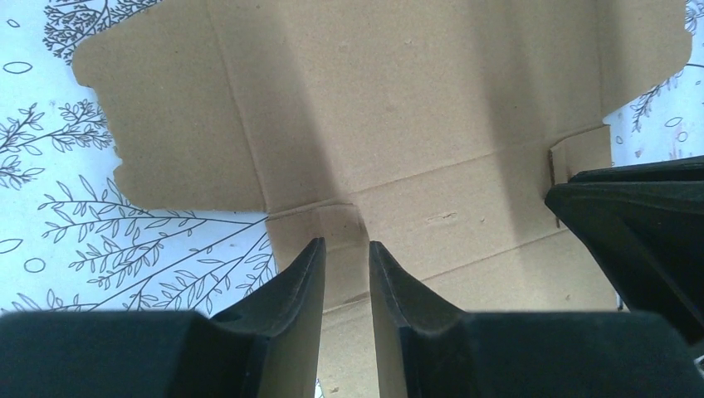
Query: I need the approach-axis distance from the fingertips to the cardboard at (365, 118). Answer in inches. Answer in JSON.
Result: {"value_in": 1.6}
